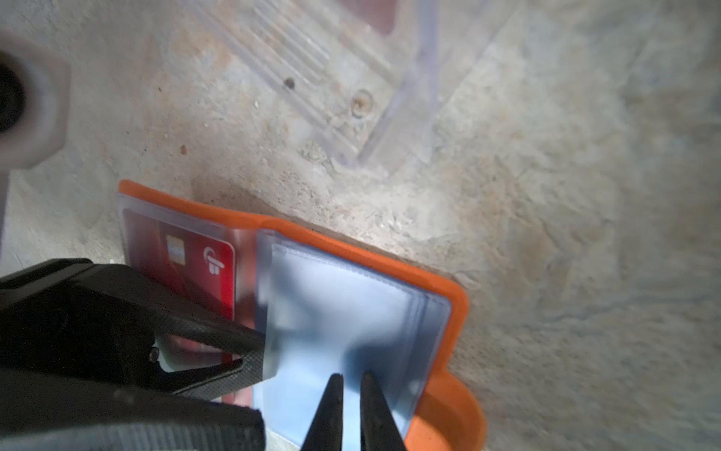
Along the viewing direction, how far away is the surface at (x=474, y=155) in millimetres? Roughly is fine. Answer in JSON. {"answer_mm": 67}
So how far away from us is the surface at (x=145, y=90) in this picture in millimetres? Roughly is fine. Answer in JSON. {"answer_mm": 113}
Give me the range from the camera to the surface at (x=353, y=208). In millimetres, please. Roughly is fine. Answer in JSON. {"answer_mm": 86}
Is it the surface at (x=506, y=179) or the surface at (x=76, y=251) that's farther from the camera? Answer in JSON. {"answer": "surface at (x=76, y=251)"}
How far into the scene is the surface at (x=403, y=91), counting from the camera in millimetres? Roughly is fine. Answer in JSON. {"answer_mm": 70}
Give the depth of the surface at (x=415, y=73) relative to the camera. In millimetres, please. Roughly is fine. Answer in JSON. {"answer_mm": 67}
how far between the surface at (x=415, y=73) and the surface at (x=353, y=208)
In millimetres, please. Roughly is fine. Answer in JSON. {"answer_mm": 40}
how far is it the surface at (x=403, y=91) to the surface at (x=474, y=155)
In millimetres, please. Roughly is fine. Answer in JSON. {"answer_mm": 26}
